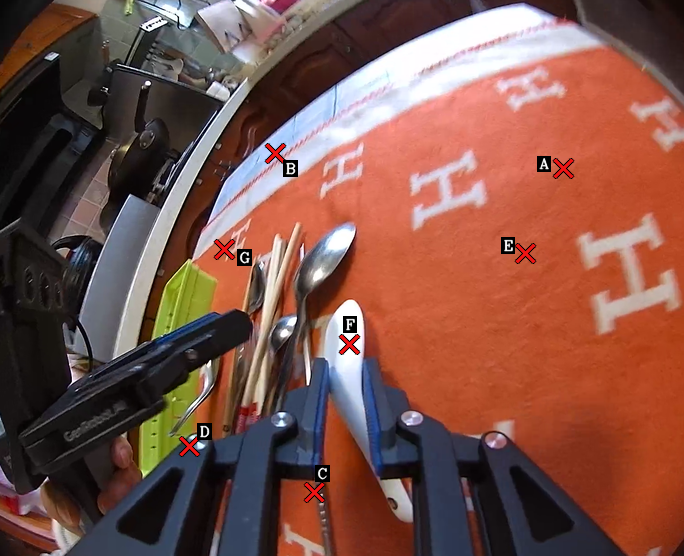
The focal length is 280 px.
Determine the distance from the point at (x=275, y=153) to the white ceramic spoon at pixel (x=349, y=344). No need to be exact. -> about 0.36 meters
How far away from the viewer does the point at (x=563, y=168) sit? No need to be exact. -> about 0.10 meters
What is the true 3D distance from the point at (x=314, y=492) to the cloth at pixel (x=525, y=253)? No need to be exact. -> about 0.17 meters
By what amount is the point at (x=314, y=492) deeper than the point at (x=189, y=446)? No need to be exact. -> about 0.07 meters
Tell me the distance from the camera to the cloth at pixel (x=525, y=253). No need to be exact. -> about 0.11 meters
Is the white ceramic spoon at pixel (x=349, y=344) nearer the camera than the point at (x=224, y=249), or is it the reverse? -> the white ceramic spoon at pixel (x=349, y=344)
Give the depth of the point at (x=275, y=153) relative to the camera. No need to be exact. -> about 0.39 meters
